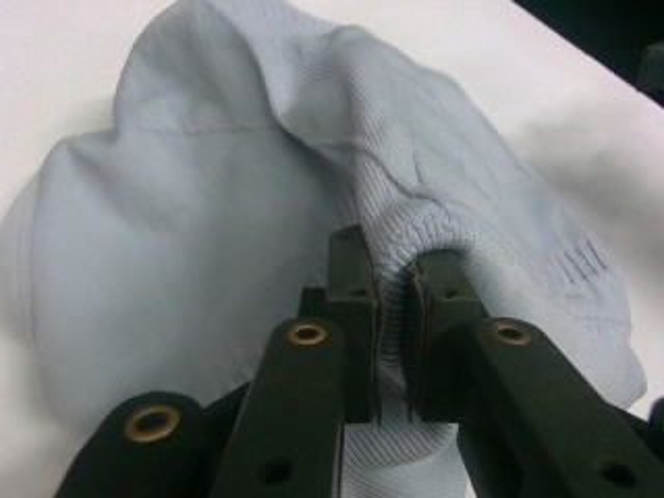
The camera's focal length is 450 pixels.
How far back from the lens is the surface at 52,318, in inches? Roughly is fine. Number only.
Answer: 5
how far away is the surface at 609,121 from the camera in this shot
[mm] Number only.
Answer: 369
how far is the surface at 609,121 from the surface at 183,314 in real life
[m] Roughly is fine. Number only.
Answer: 0.37
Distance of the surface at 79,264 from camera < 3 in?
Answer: No.
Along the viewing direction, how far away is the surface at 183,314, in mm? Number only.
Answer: 162
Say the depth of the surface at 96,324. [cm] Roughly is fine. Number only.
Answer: 14
